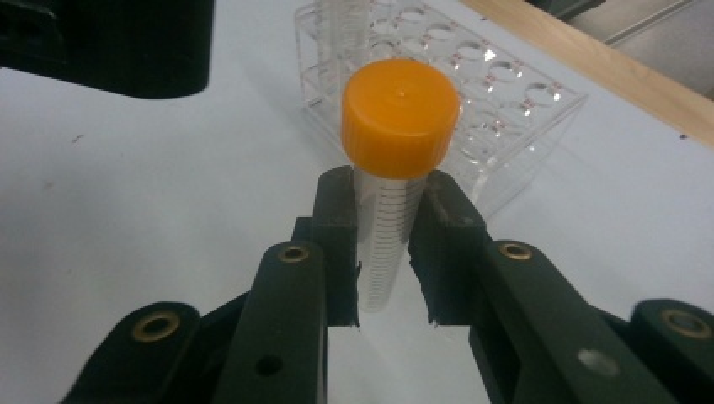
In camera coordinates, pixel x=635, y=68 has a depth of 0.36 meters.
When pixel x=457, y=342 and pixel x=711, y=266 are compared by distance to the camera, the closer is pixel x=457, y=342.
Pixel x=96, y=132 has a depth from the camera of 0.26 meters.
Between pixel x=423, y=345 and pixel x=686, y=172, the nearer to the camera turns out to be pixel x=423, y=345.
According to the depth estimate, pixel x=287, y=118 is 0.27 meters from the camera.
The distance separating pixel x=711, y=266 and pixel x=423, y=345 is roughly 0.18 meters.
